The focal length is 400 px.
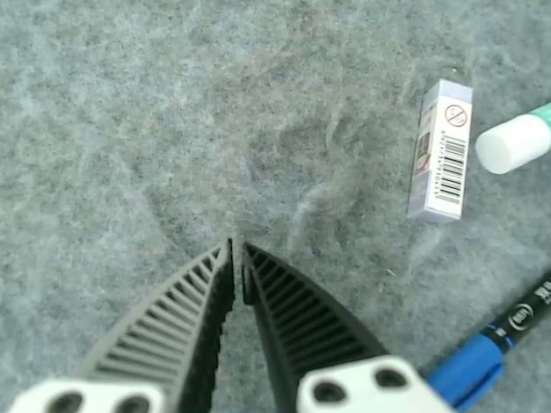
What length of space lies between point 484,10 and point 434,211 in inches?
4.62

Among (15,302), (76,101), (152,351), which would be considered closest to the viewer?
(152,351)

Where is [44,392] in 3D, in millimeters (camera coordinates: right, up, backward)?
(-41, -33, -70)

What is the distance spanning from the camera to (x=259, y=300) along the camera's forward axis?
0.108 metres

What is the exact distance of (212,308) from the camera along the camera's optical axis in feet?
0.338

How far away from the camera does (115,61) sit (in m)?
0.163

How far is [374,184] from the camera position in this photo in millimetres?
163

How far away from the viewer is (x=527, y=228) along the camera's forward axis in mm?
166

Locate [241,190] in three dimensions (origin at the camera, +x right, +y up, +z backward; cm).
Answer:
(-1.3, 0.6, -15.6)

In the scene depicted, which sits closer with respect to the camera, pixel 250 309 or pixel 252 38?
pixel 250 309

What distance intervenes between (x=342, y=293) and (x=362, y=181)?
0.046 meters

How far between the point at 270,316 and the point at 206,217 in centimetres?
6.3

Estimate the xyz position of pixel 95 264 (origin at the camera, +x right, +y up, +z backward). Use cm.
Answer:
(-6.4, -2.1, -14.2)

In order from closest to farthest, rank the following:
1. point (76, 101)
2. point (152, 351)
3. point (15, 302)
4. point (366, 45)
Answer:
1. point (152, 351)
2. point (15, 302)
3. point (76, 101)
4. point (366, 45)

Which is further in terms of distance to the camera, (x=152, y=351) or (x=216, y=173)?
(x=216, y=173)

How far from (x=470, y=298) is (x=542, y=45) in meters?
0.134

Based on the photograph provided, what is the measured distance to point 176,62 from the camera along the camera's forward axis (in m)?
0.166

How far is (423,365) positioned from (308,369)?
8.4 centimetres

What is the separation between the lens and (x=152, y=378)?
79mm

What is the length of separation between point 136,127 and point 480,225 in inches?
5.70

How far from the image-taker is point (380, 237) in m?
0.158

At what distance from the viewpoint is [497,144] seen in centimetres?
16.4

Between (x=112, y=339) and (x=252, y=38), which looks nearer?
(x=112, y=339)
